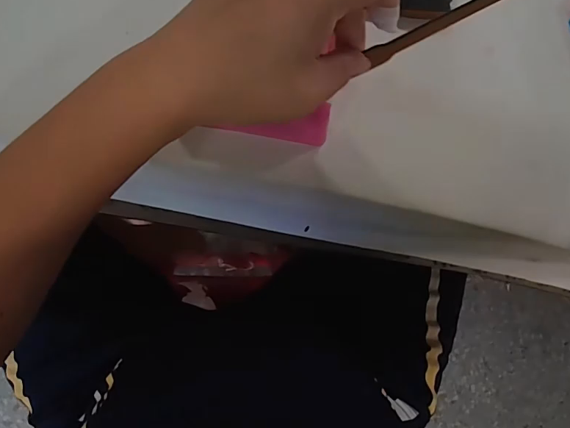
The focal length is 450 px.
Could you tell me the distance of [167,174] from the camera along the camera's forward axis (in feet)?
1.12

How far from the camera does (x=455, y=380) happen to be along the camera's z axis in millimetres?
1078

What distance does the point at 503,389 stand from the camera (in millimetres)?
1090

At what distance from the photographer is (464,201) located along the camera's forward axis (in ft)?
1.15

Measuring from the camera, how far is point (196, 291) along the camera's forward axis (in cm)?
58.6

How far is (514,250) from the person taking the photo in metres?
0.39
